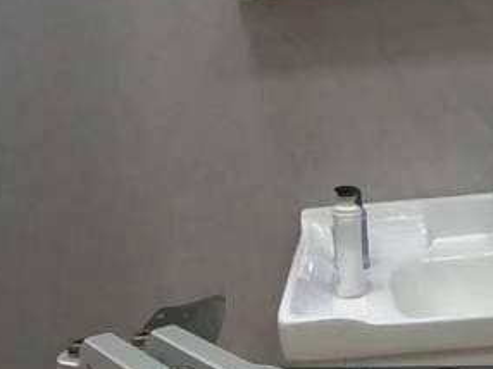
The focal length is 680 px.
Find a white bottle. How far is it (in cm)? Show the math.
Position in the image: (349, 225)
Edges: (346, 198), (353, 296)
Span in the image = sqrt((353 - 346)**2 + (296 - 198)**2) = 98 px
True span ~ 13.1 cm
Depth = focal length * true span / span in the image = 680 * 13.1 / 98 = 90.9 cm
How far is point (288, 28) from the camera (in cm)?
114.2
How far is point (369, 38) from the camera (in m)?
1.146
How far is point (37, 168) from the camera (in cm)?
117.4
